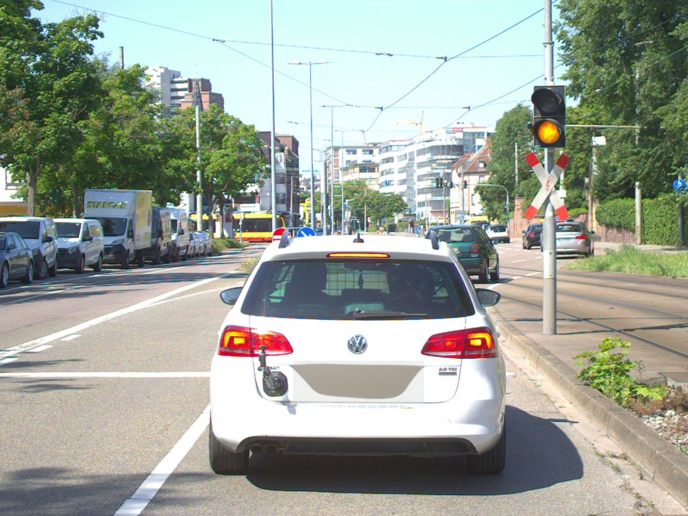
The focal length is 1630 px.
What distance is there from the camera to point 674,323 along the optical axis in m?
22.0

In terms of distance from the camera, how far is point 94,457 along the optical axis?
10.8m

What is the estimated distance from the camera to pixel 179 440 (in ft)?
37.7

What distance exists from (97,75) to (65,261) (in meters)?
13.4

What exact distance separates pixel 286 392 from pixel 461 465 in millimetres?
1041

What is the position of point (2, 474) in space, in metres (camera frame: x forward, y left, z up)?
(9.90, 2.06, -1.30)

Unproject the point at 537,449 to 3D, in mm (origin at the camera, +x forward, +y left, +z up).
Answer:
(11274, -1337, -1314)

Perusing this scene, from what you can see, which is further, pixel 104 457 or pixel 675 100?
pixel 675 100

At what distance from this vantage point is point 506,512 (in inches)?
344

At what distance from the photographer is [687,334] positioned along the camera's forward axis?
20.0 m

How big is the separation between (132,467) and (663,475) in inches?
130

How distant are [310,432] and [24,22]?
31841 millimetres

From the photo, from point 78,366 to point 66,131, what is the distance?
43.8m

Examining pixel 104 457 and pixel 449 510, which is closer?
pixel 449 510

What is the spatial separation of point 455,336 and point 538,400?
4867 millimetres

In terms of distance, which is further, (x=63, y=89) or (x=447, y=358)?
(x=63, y=89)

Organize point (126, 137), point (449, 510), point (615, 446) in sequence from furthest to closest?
1. point (126, 137)
2. point (615, 446)
3. point (449, 510)

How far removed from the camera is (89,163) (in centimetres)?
6995

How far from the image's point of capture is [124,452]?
1088cm

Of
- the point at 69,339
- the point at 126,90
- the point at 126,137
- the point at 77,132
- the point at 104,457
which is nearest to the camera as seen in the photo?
the point at 104,457

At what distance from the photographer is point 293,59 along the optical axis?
55188 mm

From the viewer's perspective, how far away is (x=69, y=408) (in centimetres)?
1358

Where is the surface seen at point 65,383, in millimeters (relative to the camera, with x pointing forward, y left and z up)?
(15676, 2661, -1190)
